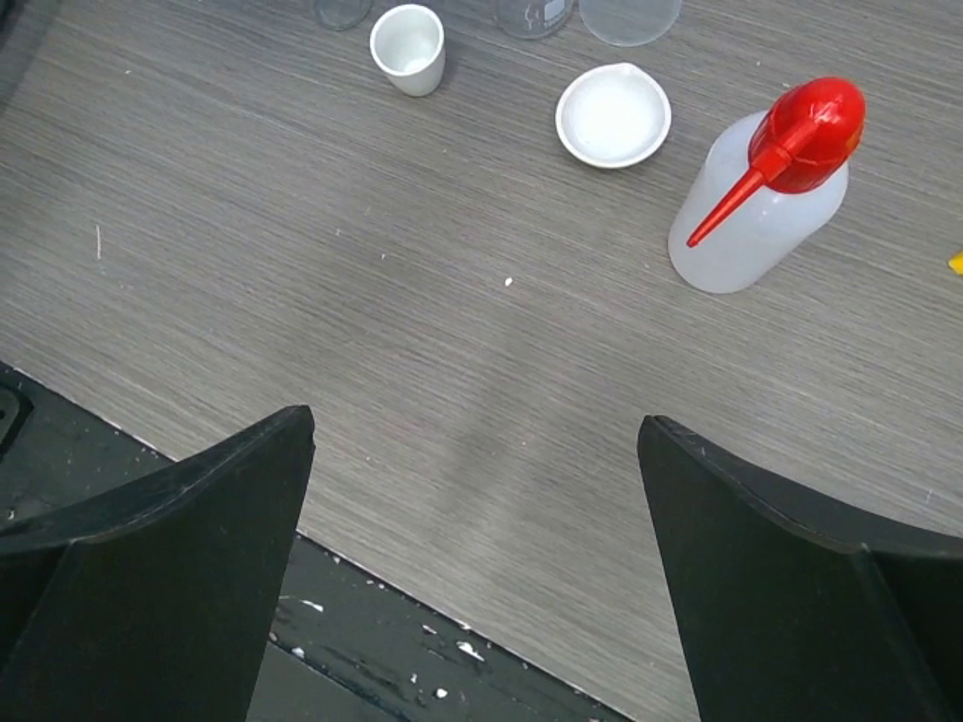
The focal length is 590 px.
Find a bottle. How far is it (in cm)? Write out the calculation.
Pixel: (784, 194)
Edges: (726, 131), (811, 232)
Size in pixels = √((811 − 726)² + (232 − 131)²) = 132 px
Actual size ≈ 5.6 cm
Distance = focal length × actual size / size in pixels = 590 × 5.6 / 132 = 25.0 cm
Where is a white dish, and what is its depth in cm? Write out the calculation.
Pixel: (613, 113)
Edges: (574, 156), (652, 78)
Size in pixels = √((652 − 574)² + (156 − 78)²) = 110 px
Actual size ≈ 6.5 cm
Distance = focal length × actual size / size in pixels = 590 × 6.5 / 110 = 34.9 cm
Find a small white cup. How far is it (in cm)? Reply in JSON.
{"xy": [407, 33], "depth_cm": 35.9}
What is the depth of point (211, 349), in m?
0.374
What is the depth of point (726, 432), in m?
0.328
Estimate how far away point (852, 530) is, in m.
0.076
